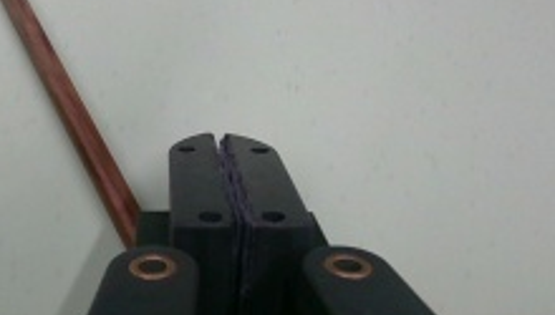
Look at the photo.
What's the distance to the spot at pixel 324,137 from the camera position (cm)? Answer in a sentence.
In camera coordinates, the spot at pixel 324,137 has a depth of 12.6 cm.
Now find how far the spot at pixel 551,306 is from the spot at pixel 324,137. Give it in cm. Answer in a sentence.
Measured point to point, the spot at pixel 324,137 and the spot at pixel 551,306 are 5.8 cm apart.
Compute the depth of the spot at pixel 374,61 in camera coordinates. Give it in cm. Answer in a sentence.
The distance between the lens and the spot at pixel 374,61 is 14.0 cm.
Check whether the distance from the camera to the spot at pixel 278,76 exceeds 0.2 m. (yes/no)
No.
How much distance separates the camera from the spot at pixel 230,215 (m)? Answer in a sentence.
The spot at pixel 230,215 has a depth from the camera of 0.083 m.
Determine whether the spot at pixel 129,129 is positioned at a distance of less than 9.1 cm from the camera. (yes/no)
No.
